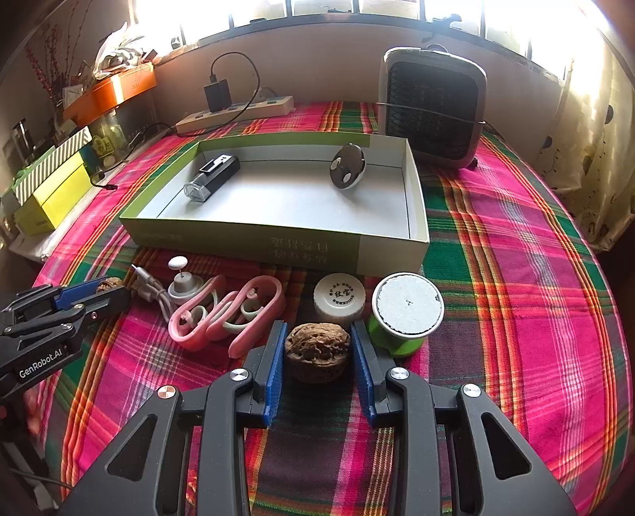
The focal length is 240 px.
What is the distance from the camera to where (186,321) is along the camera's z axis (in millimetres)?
123

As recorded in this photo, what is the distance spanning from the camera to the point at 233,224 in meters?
0.139

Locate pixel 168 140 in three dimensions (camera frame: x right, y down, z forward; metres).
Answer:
(-0.318, -0.273, 0.407)

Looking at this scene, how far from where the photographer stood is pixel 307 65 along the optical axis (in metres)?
0.387

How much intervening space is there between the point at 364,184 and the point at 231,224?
0.129 meters

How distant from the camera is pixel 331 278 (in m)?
0.130

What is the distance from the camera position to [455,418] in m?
0.060

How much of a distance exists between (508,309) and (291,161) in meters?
0.243

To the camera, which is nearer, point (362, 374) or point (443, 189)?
point (362, 374)

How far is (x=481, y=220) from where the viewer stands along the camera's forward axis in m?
0.177

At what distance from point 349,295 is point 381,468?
90 mm

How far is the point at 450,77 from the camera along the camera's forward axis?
15.3 centimetres

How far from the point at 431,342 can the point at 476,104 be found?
223 mm

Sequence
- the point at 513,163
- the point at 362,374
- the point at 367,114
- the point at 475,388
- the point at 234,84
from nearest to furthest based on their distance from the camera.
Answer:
the point at 475,388 < the point at 362,374 < the point at 513,163 < the point at 367,114 < the point at 234,84

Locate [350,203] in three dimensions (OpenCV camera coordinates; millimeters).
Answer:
(28, -51, 195)

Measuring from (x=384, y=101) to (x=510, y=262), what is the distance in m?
0.197

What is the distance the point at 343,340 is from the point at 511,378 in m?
0.107

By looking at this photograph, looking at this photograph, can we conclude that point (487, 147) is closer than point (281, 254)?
No

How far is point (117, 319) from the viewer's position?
138mm

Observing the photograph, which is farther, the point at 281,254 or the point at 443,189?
the point at 443,189

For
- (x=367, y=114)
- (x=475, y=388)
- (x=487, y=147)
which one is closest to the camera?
(x=475, y=388)

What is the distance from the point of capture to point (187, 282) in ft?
0.439

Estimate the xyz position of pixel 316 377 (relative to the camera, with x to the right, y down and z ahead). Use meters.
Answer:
(0.000, 0.049, 0.100)
